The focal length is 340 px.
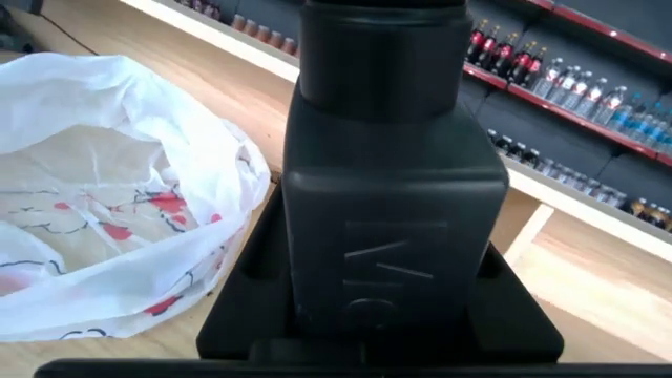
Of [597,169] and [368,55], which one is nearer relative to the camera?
[368,55]

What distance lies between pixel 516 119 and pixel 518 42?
1.312 ft

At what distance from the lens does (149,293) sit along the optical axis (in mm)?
249

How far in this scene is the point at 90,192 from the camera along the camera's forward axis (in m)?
0.354

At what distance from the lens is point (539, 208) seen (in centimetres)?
42.0

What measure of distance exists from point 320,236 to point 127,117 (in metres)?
0.441

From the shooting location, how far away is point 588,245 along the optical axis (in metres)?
0.510

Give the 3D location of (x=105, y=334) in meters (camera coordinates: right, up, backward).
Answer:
(-0.149, -0.095, -0.225)

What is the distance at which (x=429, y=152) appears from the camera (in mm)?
58

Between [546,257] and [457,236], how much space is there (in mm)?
577

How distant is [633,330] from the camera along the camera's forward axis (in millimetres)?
535

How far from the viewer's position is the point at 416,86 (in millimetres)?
60

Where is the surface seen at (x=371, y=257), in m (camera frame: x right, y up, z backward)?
(0.007, -0.012, -0.063)

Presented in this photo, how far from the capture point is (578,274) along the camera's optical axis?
52.9 cm

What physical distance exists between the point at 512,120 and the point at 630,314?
59.46 inches

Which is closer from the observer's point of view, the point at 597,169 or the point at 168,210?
the point at 168,210

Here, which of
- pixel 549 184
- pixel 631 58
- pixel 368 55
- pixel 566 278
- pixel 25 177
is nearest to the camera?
pixel 368 55
